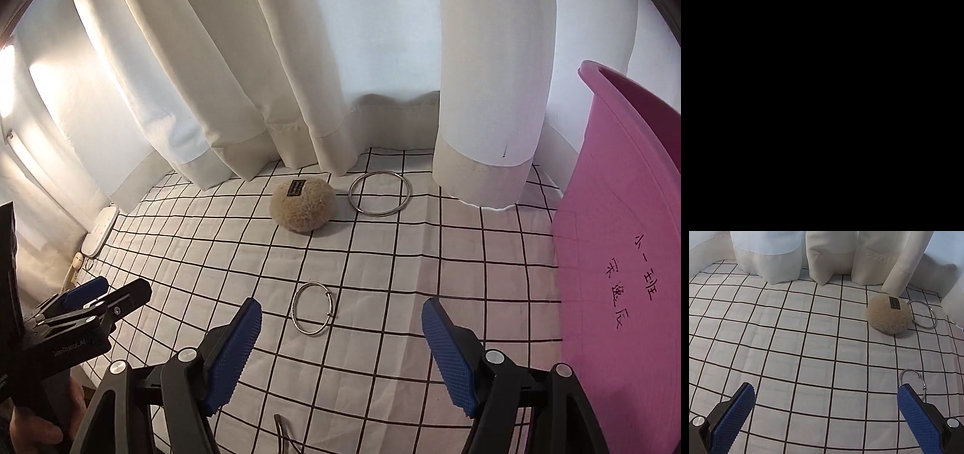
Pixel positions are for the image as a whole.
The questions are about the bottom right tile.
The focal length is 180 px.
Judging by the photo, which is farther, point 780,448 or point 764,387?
point 764,387

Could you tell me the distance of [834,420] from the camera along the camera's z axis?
0.207m

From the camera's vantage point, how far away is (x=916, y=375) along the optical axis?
9.80 inches

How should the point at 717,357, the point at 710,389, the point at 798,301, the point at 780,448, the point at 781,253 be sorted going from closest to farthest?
the point at 780,448 → the point at 710,389 → the point at 717,357 → the point at 781,253 → the point at 798,301

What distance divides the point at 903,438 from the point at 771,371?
0.201 meters

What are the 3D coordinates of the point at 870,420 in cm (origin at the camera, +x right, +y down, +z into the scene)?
(5.7, 10.1, 21.1)

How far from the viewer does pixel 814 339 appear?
264 millimetres

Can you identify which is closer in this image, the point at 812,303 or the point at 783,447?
the point at 783,447

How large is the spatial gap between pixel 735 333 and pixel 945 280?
1.445 ft

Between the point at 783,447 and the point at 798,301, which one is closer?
the point at 783,447

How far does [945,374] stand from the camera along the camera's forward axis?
25.3cm

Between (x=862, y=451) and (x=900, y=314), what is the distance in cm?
20.2

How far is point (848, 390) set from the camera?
22.9 cm

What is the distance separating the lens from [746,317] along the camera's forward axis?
0.270 meters

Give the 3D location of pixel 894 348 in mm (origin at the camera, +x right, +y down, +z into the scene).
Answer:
(108, 11, 270)

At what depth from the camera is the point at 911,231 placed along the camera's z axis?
0.209m

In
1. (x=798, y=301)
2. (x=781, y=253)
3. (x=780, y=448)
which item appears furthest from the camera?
(x=798, y=301)

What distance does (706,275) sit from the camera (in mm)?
313

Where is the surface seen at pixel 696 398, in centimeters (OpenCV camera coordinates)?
(-18.3, 8.1, 19.3)

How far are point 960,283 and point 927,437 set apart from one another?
34.1 centimetres

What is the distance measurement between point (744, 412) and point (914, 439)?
220 mm

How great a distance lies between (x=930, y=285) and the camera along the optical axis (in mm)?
348

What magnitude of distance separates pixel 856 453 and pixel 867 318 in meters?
0.196
